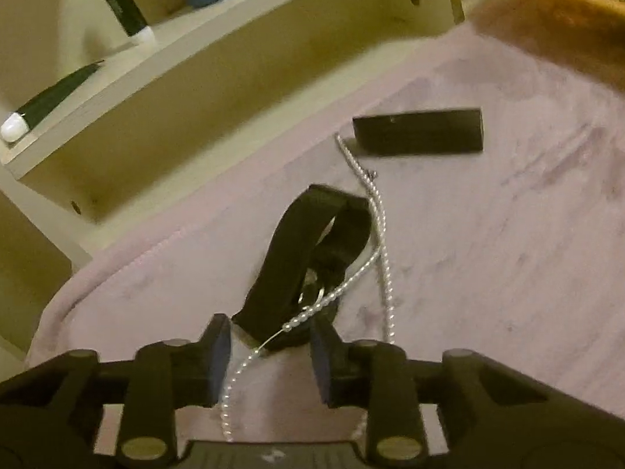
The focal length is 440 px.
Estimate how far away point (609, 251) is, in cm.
13.9
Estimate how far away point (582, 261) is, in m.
0.143
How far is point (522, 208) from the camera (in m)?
0.172
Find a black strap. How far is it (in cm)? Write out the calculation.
Position in the image: (324, 231)
Endpoints: (254, 338), (348, 193)
Size in pixels = sqrt((348 - 254)^2 + (338 - 193)^2) = 173 px
True size: about 7.1 cm
Depth = focal length * true size / size in pixels = 440 * 7.1 / 173 = 18.1 cm
